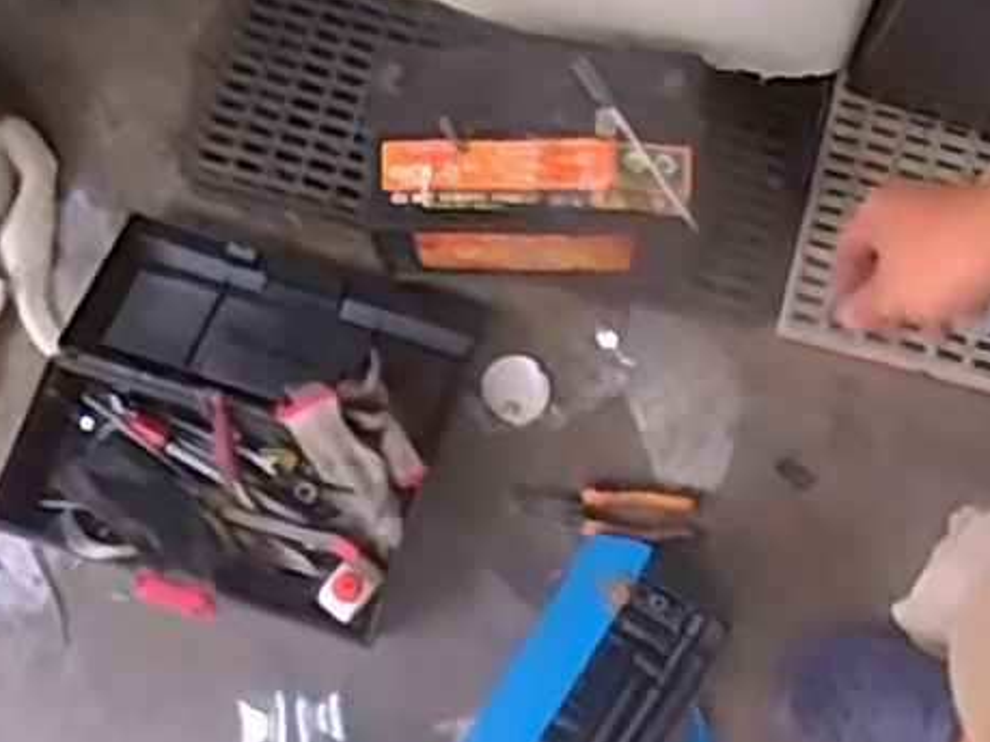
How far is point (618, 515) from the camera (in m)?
1.353
